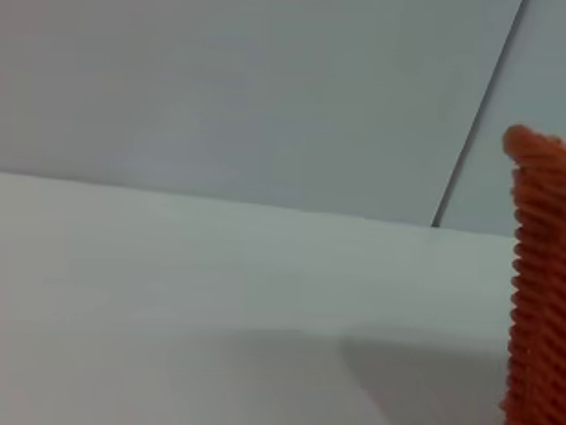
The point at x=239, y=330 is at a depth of 46.6 cm.
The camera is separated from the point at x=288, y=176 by 58.8 cm.
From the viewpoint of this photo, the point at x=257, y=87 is 55.4 cm away.
